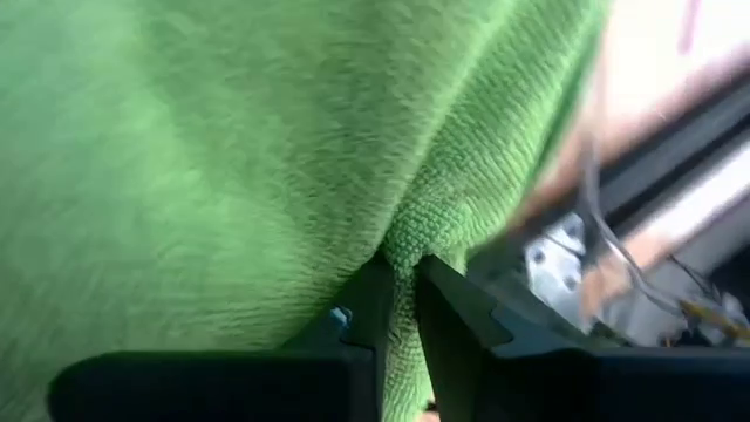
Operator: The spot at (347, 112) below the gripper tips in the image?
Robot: No.
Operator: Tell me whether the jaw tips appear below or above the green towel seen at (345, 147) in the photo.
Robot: Below.
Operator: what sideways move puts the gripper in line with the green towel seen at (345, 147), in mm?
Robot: 18 mm left.
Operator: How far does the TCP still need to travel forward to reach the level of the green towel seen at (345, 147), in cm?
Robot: Around 0.9 cm.
